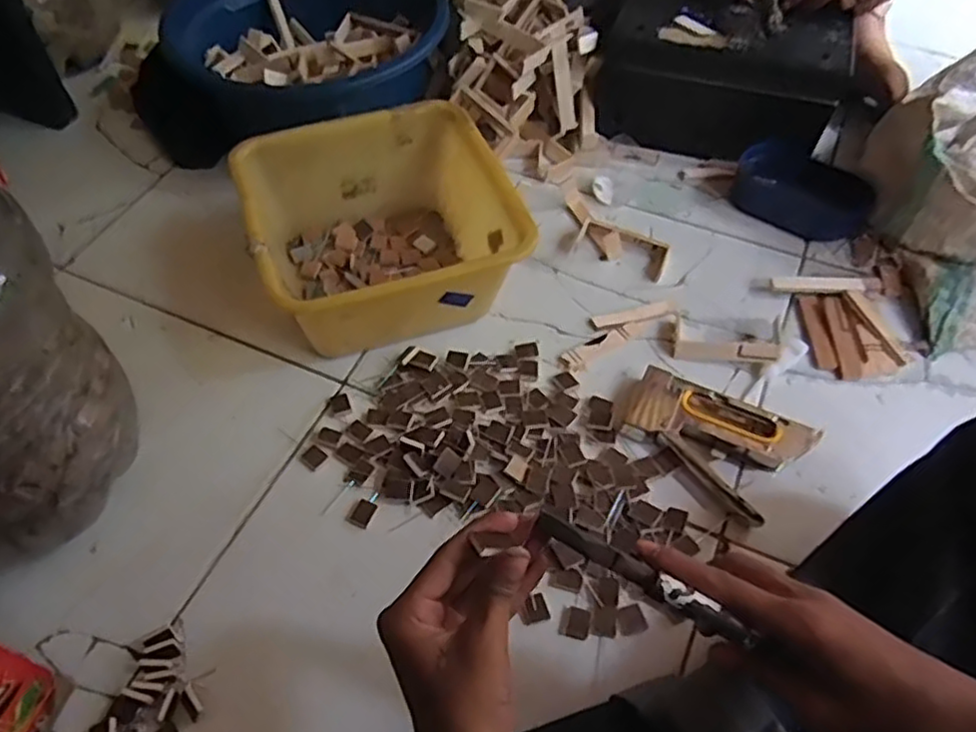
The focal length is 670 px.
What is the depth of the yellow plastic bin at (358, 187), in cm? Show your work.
Edges: (252, 259), (520, 192)
True size ≈ 30.0 cm
Apparent size = √((520 − 252)² + (259 − 192)²) = 276 px
Distance from the camera = focal length × true size ÷ apparent size = 670 × 30.0 ÷ 276 = 72.8 cm
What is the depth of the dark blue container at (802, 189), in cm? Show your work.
Edges: (738, 163), (868, 221)
True size ≈ 17.2 cm
Apparent size = √((868 − 738)² + (221 − 163)²) = 142 px
Distance from the camera = focal length × true size ÷ apparent size = 670 × 17.2 ÷ 142 = 81.2 cm
